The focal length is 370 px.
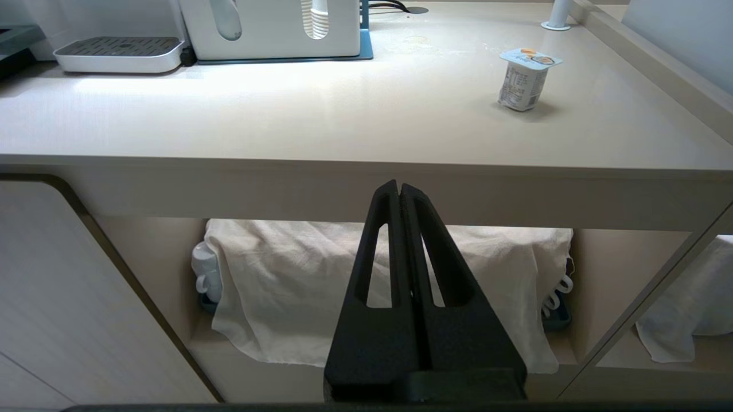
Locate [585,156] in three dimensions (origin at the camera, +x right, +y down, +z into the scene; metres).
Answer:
(0.247, -0.056, 0.419)

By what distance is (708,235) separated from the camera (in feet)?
1.57

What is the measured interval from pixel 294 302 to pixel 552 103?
1.938 ft

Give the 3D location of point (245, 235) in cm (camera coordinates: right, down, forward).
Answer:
(-24.7, 6.1, 76.3)

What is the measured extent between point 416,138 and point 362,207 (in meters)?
0.11

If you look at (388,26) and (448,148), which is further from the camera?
(388,26)

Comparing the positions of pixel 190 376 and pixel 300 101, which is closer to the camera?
pixel 300 101

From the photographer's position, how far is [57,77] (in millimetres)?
594

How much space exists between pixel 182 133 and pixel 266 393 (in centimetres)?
71.4

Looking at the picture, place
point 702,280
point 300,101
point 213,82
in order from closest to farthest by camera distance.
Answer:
point 300,101 → point 213,82 → point 702,280

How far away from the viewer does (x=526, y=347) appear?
730mm

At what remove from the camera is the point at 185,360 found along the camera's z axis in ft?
2.53

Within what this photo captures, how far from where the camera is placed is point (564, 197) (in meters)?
0.44

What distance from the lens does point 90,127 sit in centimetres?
47.4

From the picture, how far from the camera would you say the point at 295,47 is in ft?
2.04

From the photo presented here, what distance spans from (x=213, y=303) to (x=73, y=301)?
9.73 inches

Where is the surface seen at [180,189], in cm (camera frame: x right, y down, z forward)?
(-22.8, -2.0, 45.8)

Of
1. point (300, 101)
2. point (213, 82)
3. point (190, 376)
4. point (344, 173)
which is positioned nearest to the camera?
point (344, 173)

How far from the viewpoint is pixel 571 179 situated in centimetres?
41.7

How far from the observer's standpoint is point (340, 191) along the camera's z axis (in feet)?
1.47

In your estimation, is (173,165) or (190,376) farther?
(190,376)

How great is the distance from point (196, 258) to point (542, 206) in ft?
2.04

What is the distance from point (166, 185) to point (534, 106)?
48.7 cm
